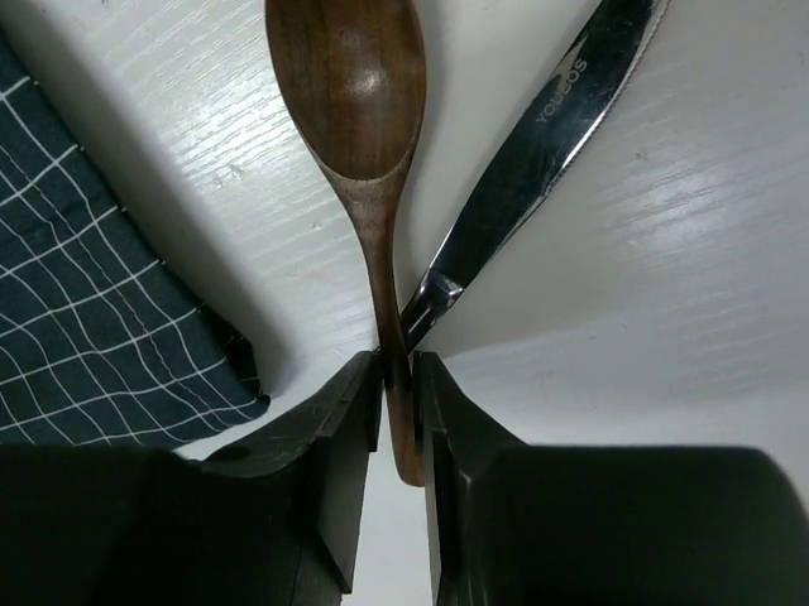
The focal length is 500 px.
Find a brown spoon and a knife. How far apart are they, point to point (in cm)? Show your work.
Brown spoon: pixel (346, 56), depth ≈ 10.1 cm
Knife: pixel (579, 94), depth ≈ 10.6 cm
Difference in the image plane ≈ 5.0 cm
Depth difference = 10.6 - 10.1 = 0.5 cm
Total distance = √(difference in the image plane² + depth difference²) = √(5.0² + 0.5²) = 5.0 cm
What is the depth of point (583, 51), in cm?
10.1
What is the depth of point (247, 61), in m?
0.114
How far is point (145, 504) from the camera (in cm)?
4.3
